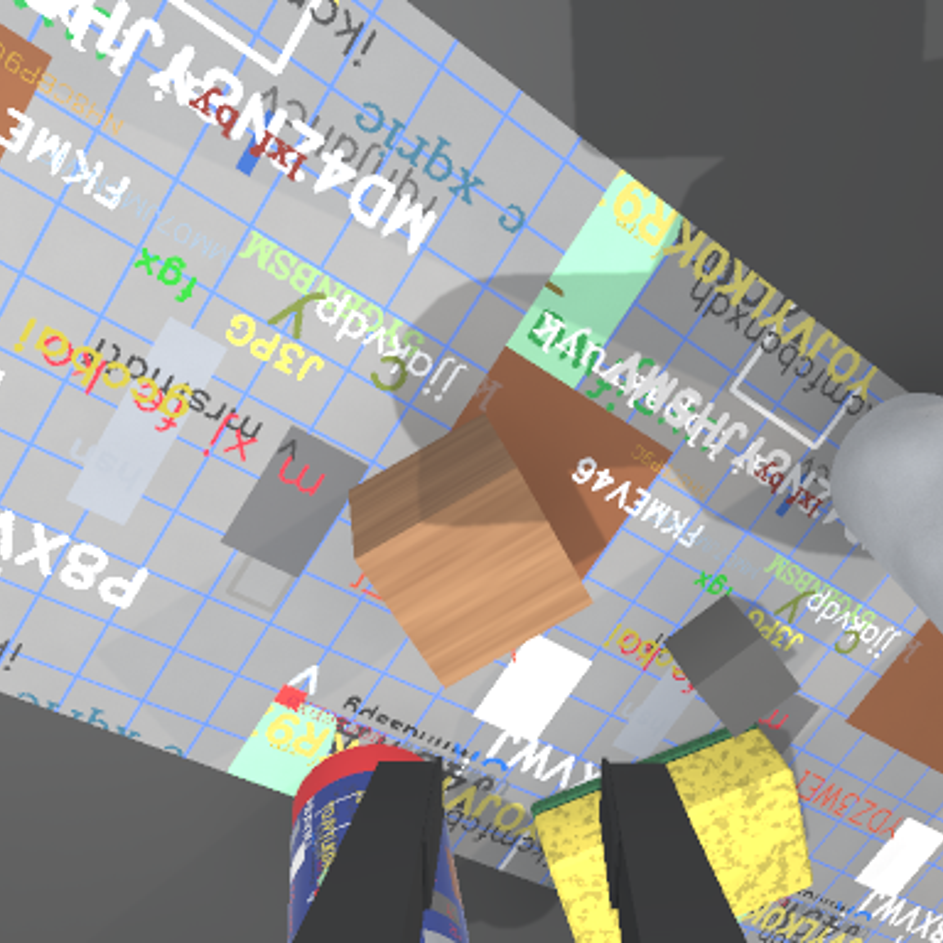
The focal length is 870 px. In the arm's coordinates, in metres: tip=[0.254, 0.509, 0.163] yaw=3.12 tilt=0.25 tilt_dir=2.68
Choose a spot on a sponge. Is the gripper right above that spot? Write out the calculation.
Sponge: pixel (725, 814)
Spot straight below the gripper: (390, 371)
Gap right in the picture ≈ 0.117 m
Gap up in the picture ≈ -0.170 m
Picture right, in the arm's axes = (cos(yaw), sin(yaw)) = (cos(3.12), sin(3.12)) = (-1.000, 0.022)
Picture up, in the arm's axes = (-sin(yaw), cos(yaw)) = (-0.022, -1.000)
Move = gap right × picture right + gap up × picture up = 0.117 × (-1.000, 0.022) + (-0.170) × (-0.022, -1.000) = (-0.113, 0.173) m
Goal = tip + move = (0.254, 0.509) + (-0.113, 0.173) = (0.141, 0.682) m
Length of the move = √((-0.113)² + 0.173²) = 0.207 m
Lined up (within 0.02 m)? 0.207 ≥ 0.02, so no
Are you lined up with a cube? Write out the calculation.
Cube: pixel (462, 551)
Spot straight below the gripper: (390, 371)
Gap right in the picture ≈ 0.015 m
Gap up in the picture ≈ -0.041 m
Picture right, in the arm's axes = (cos(yaw), sin(yaw)) = (cos(3.12), sin(3.12)) = (-1.000, 0.022)
Picture up, in the arm's axes = (-sin(yaw), cos(yaw)) = (-0.022, -1.000)
Move = gap right × picture right + gap up × picture up = 0.015 × (-1.000, 0.022) + (-0.041) × (-0.022, -1.000) = (-0.014, 0.041) m
Goal = tip + move = (0.254, 0.509) + (-0.014, 0.041) = (0.240, 0.550) m
Length of the move = √((-0.014)² + 0.041²) = 0.043 m
Lined up (within 0.02 m)? 0.043 ≥ 0.02, so no
